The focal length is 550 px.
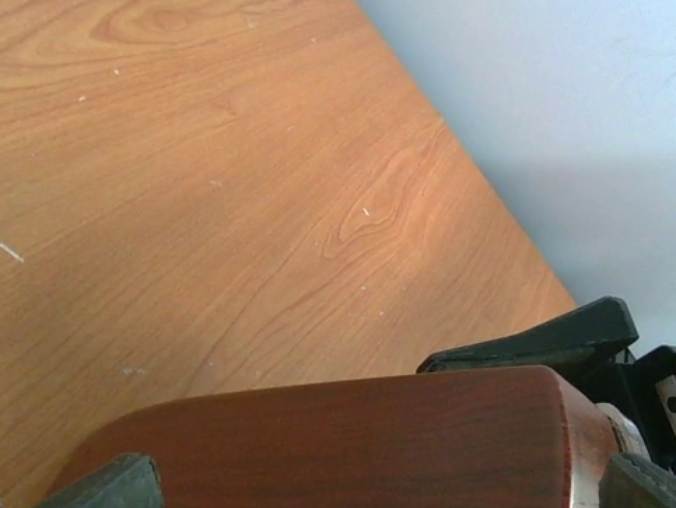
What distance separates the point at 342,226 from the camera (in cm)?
42.0

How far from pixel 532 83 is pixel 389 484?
594mm

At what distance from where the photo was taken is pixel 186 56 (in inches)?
15.32

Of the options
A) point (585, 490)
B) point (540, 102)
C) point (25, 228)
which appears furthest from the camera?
point (540, 102)

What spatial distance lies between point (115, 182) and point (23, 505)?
16.4 cm

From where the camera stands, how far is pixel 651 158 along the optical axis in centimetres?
59.7

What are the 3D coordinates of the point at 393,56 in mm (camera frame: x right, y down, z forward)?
(64, -221, 625)

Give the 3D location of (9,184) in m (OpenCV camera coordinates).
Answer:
(-0.153, -0.032, 0.264)

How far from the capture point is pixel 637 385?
0.20m

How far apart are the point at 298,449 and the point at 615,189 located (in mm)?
610

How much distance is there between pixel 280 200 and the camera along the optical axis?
0.39 meters

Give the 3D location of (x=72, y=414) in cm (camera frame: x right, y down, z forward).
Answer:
(-11.3, 6.9, 23.5)

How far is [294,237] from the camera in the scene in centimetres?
37.9

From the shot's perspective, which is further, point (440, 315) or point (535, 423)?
point (440, 315)

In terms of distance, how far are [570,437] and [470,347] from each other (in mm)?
81

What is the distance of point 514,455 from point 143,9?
37.8cm

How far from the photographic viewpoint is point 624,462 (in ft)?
0.27

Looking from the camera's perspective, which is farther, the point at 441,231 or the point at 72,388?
the point at 441,231

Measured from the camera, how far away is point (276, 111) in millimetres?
430

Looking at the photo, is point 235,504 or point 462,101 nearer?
point 235,504

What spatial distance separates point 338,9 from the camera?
0.58 metres

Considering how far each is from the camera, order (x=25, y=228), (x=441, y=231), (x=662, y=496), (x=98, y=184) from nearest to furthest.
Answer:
1. (x=662, y=496)
2. (x=25, y=228)
3. (x=98, y=184)
4. (x=441, y=231)

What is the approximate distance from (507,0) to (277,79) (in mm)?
303
